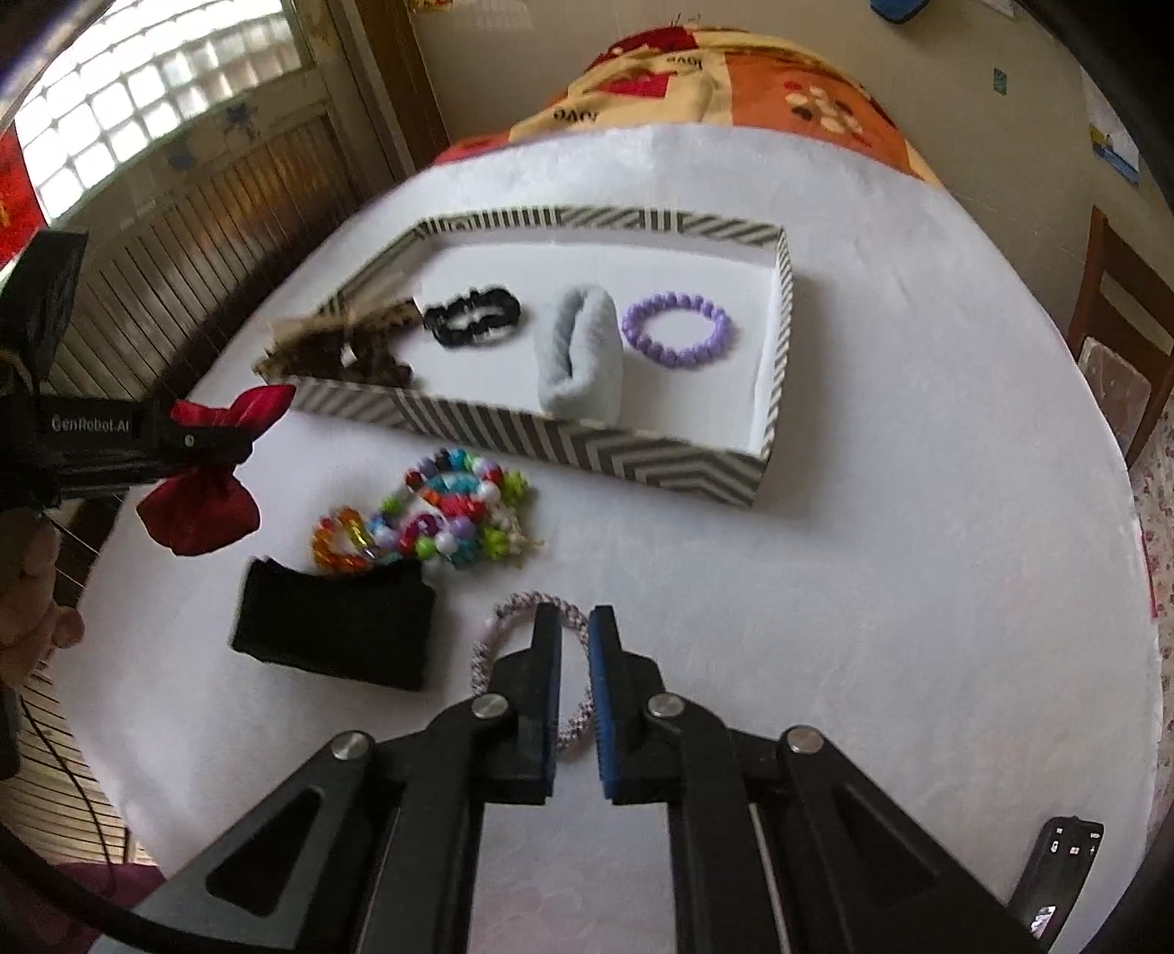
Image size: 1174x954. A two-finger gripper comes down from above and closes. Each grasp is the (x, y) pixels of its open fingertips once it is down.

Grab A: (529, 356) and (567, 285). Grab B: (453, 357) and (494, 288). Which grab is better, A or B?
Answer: B

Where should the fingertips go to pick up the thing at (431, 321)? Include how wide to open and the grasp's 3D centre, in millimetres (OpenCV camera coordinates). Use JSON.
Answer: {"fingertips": [[414, 345], [533, 299]], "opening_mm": 88, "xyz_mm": [-64, -123, 286]}

